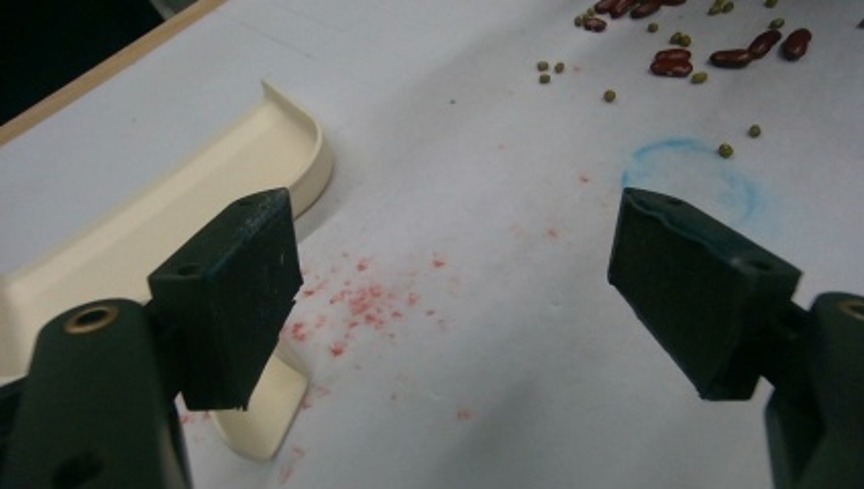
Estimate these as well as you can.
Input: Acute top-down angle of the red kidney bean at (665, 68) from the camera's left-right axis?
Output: ~17°
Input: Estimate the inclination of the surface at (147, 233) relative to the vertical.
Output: ~89°
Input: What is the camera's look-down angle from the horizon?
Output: ~54°
